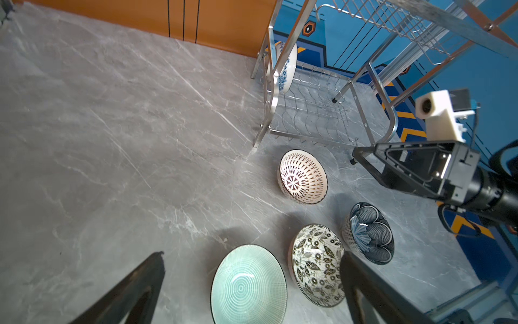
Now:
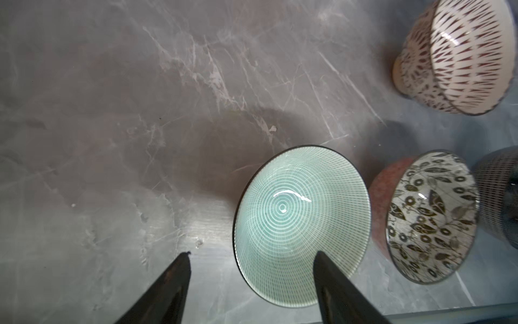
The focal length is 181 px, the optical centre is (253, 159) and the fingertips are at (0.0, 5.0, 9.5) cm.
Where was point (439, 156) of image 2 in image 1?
[311, 227]
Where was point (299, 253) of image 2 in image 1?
[256, 316]
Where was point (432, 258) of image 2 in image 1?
[337, 289]
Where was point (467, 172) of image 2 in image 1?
[328, 230]
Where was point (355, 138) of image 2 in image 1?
[274, 228]
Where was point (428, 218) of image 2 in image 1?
[330, 263]
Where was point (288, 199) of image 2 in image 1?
[243, 281]
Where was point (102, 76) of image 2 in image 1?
[127, 243]
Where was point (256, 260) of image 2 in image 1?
out of view
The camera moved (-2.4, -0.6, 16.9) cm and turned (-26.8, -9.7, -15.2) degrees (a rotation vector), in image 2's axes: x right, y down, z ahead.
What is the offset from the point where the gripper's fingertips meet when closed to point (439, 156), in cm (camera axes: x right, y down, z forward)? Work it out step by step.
In image 1: (311, 227)
Lens distortion: small
Without the rotation = (311, 227) rotated by (26.8, 9.7, 15.2) degrees = (332, 158)
Disparity in x = 332 − 439 = -107 px
Pixels from centre = 332 − 253 = 79 px
Depth = (focal length × move right − pixels from centre × move ahead) / disparity = (181 × (-2.4) − 79 × 16.9) / (-107) = (-434.4 − 1335.1) / (-107) = -1769.5 / (-107) = 16.5 cm
Right of the camera = (x − centre x) × depth / focal length = (439 − 253) × 16.5 / 181 = 17.0 cm
Down from the camera = (y − centre y) × depth / focal length = (156 − 159) × 16.5 / 181 = -0.3 cm
Offset = (right, down, depth) − fingertips = (17.0, -0.3, 16.5) − (0.0, 5.0, 9.5) = (17.0, -5.3, 7.0) cm
Is that point where the fingertips would close? no
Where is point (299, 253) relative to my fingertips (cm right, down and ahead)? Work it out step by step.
In image 1: (256, 316)
Lens distortion: small, but non-square pixels can throw off triangulation
Depth ≈ 17.4 cm
Right of the camera ≈ 4.4 cm
Down from the camera ≈ 8.5 cm
Offset = (right, down, depth) − fingertips = (4.4, 8.5, 17.4) − (0.0, 5.0, 9.5) = (4.4, 3.5, 7.9) cm
Is that point where the fingertips would close? no
